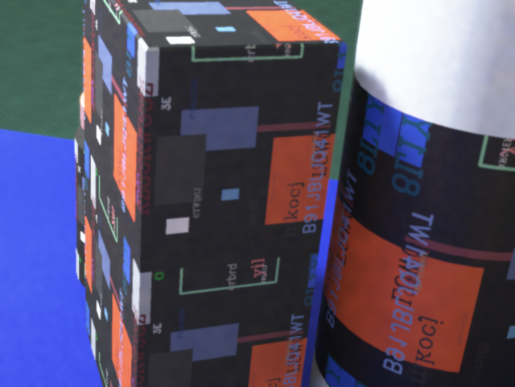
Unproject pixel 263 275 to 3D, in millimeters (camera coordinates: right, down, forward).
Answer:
(2, 28, 293)

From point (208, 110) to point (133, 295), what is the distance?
0.235 feet

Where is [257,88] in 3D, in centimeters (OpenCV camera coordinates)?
(0.0, -3.1, 25.9)

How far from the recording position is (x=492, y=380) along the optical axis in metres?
0.29

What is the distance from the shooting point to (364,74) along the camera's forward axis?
0.28 m

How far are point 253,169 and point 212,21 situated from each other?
0.157ft

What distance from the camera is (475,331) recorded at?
11.07 inches

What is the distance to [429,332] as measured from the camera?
284mm

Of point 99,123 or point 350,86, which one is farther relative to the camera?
point 350,86

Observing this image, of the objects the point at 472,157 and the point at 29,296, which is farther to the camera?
the point at 29,296

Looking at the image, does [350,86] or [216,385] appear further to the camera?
[350,86]

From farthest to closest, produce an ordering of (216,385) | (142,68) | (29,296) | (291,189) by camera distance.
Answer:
1. (29,296)
2. (216,385)
3. (291,189)
4. (142,68)

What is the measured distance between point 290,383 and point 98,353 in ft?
0.32

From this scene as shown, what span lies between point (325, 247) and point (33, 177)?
0.614 ft

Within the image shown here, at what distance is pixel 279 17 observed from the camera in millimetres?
281

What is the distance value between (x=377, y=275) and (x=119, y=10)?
11.9cm

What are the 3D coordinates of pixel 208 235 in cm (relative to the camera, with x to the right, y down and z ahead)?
(-1.6, 1.3, 27.8)

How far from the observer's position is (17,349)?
390 mm

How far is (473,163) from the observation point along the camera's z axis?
0.837 feet

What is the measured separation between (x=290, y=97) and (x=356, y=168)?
1.48 inches

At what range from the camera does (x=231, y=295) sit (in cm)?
29.2

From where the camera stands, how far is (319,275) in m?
0.47

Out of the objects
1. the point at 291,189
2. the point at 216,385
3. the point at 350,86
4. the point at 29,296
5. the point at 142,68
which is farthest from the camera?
the point at 350,86
